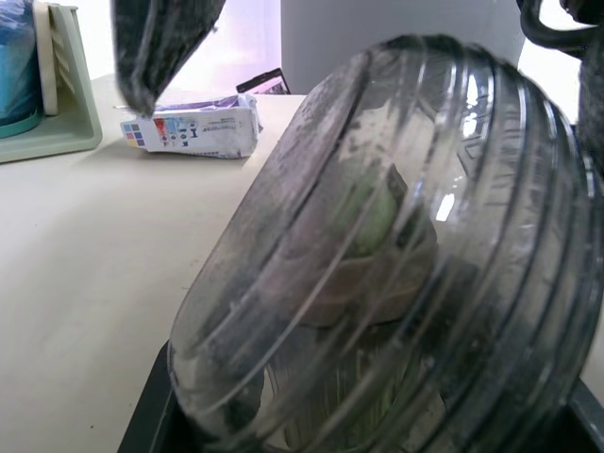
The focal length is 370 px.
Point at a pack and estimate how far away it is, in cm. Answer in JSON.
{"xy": [194, 130], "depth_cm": 35.9}
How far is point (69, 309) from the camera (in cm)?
19.8
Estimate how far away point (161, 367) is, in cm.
7.0
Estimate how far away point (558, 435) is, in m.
0.061
